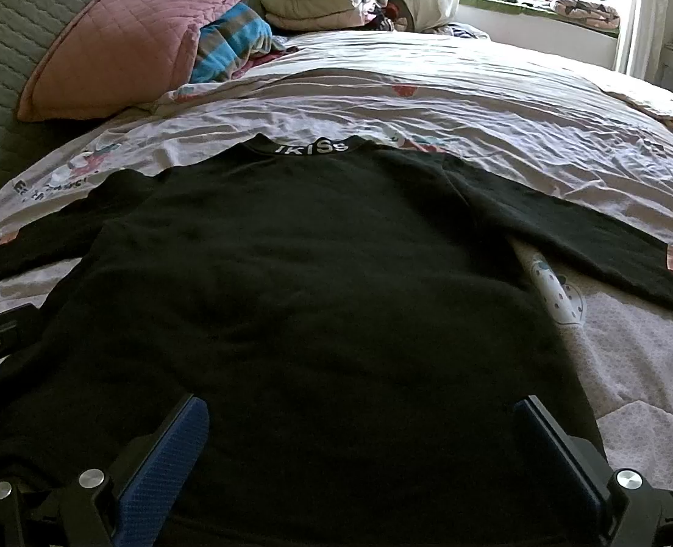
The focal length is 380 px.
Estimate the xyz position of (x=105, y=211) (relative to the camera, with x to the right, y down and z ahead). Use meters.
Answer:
(-0.284, -0.079, 0.392)

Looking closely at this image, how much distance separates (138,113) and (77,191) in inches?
13.44

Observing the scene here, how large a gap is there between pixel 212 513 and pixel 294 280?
17.2 cm

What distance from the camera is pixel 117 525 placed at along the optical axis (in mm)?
56

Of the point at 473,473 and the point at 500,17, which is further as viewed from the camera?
the point at 500,17

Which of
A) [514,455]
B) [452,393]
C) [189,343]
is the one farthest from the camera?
[189,343]

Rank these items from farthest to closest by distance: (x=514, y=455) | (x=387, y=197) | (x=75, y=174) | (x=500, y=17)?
1. (x=500, y=17)
2. (x=75, y=174)
3. (x=387, y=197)
4. (x=514, y=455)

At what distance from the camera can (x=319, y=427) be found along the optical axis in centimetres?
18.6

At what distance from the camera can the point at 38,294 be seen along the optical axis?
0.964ft

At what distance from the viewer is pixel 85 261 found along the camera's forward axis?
1.001ft

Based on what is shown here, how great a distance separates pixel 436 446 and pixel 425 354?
0.197ft

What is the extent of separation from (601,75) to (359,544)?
1.654 m

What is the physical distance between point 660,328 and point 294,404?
284mm

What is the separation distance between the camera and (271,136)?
52.7cm

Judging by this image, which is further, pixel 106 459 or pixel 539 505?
pixel 106 459

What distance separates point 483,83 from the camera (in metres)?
0.752

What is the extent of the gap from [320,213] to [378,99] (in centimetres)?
37.2

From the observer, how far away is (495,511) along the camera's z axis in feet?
0.470

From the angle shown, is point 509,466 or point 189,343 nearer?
point 509,466

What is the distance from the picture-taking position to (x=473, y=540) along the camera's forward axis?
134mm

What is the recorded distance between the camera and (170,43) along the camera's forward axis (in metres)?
0.641

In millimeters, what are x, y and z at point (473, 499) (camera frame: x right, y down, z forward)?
(66, 111, 150)

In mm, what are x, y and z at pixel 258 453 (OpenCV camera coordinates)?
(-42, 93, 176)
